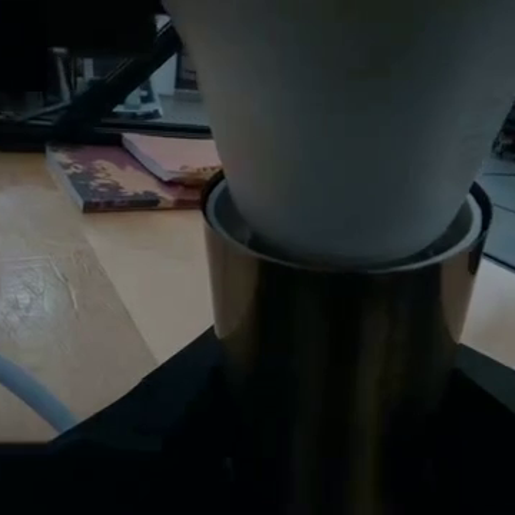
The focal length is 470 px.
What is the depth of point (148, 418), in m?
0.063
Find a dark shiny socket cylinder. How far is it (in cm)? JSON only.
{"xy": [341, 335], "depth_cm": 6.1}
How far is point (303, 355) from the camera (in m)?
0.063
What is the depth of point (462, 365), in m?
0.080
